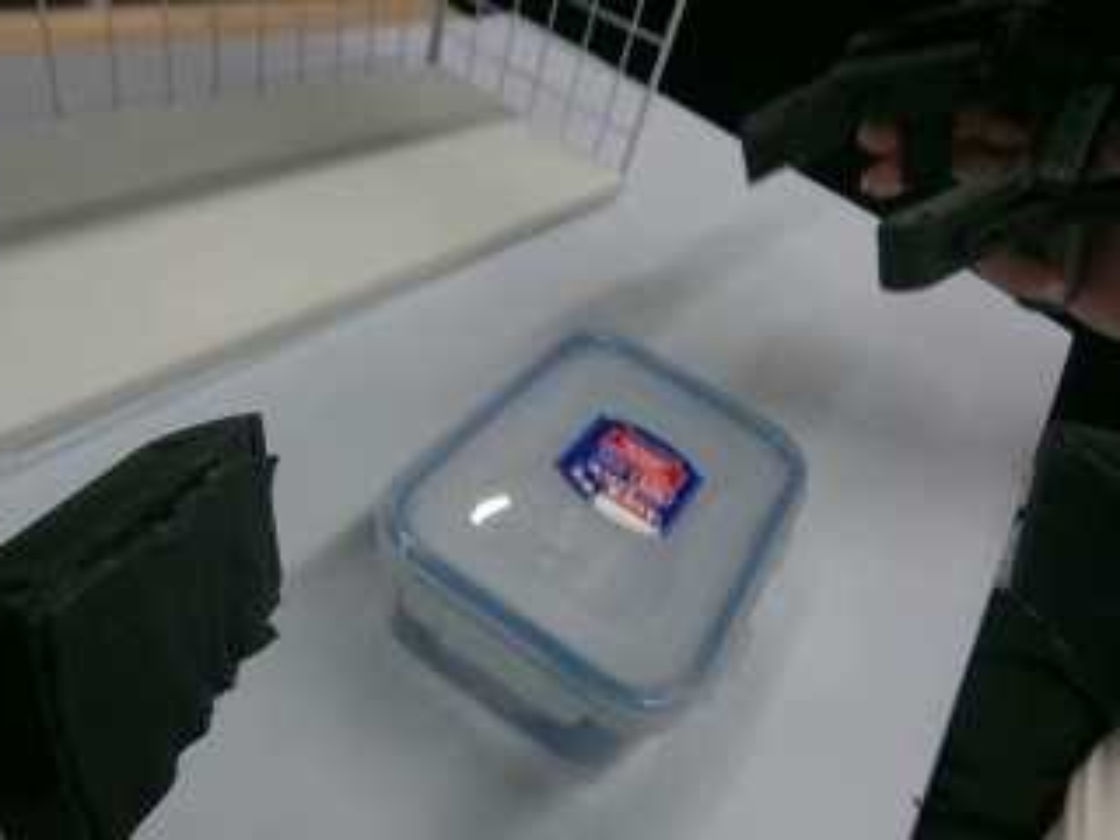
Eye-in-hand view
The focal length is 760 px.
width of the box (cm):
9.2
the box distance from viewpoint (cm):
20.0
